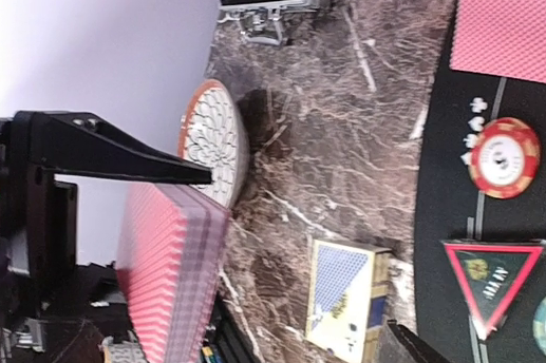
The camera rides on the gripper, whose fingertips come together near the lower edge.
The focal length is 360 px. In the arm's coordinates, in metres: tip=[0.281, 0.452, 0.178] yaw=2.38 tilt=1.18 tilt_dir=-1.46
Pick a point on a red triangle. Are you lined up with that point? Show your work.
Red triangle: pixel (505, 281)
Spot straight below the gripper: (239, 349)
Offset right in the image ~ 0.016 m
Offset up in the image ~ 0.000 m
Image right, in the arm's axes = (cos(yaw), sin(yaw)) = (cos(2.38), sin(2.38)) = (-0.724, 0.690)
Image up, in the arm's axes = (-sin(yaw), cos(yaw)) = (-0.690, -0.724)
Move = offset right * image right + offset up * image up = 0.016 * (-0.724, 0.690) + 0.000 * (-0.690, -0.724) = (-0.012, 0.011) m
Goal = tip + move = (0.281, 0.452) + (-0.012, 0.011) = (0.269, 0.463) m
Length of the move = sqrt((-0.012)**2 + 0.011**2) = 0.016 m
Lined up (within 0.02 m)? 0.016 < 0.02, so yes
